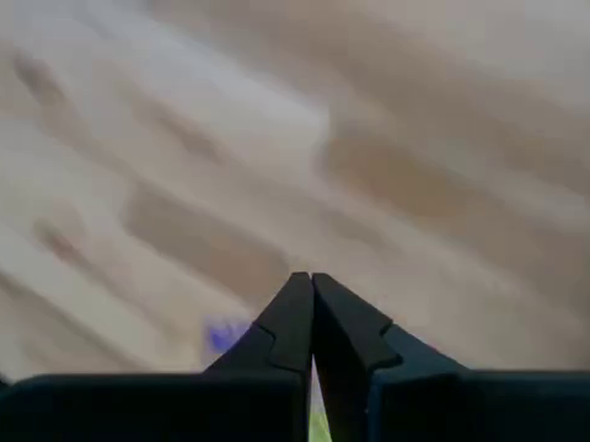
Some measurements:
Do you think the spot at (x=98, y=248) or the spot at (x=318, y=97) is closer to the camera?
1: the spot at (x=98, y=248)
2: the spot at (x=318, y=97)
2
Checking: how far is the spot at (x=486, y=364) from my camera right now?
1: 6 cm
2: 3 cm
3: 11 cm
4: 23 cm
4
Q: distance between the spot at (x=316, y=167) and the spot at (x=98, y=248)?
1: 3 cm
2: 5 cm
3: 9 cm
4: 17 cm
4
